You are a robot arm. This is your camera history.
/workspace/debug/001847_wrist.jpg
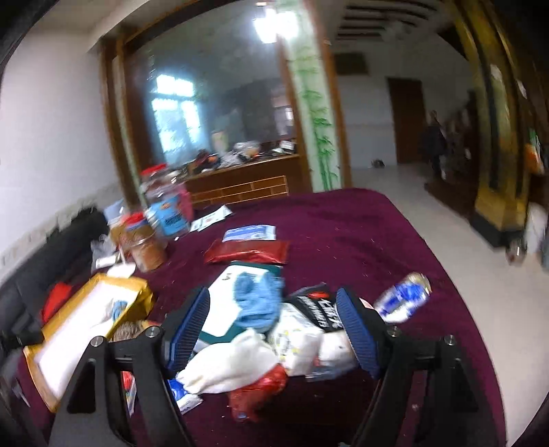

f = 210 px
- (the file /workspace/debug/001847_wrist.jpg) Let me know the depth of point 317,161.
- Looks like 51.5 in.
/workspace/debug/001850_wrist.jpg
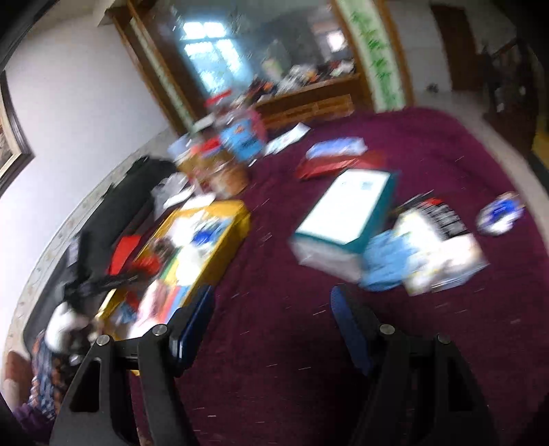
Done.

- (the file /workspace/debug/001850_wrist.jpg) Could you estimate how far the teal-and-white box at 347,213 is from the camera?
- Its depth is about 8.8 in.
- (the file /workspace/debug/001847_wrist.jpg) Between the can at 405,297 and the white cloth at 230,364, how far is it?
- I get 8.3 in.
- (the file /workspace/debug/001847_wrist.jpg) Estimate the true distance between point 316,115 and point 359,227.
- The distance is about 40.2 in.
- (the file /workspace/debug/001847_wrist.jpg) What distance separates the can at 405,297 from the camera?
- It's roughly 8.4 in from the lens.
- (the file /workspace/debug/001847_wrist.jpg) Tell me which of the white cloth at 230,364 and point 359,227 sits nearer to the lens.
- That would be the white cloth at 230,364.
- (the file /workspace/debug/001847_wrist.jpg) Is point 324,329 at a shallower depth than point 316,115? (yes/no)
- yes
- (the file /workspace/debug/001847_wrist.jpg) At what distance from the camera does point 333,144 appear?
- Around 48.8 in.
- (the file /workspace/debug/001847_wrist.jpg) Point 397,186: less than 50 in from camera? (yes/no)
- no
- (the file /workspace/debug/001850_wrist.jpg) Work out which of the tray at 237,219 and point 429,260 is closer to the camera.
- The nearer one is point 429,260.
